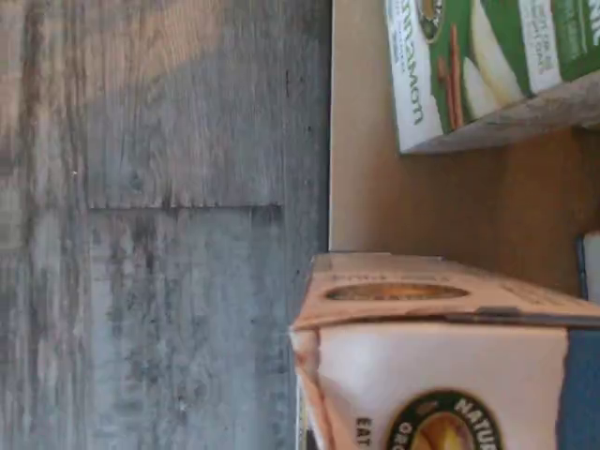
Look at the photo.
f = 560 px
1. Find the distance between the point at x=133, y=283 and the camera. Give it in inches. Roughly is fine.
I'd estimate 15 in.
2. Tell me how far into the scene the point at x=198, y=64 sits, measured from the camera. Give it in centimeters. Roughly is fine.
39 cm or so.
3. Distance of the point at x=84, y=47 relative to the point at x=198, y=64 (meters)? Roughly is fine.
0.08 m
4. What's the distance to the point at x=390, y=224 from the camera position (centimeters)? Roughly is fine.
It's about 32 cm away.
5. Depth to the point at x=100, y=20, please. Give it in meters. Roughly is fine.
Somewhere near 0.38 m.
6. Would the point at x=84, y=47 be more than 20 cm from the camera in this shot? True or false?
true
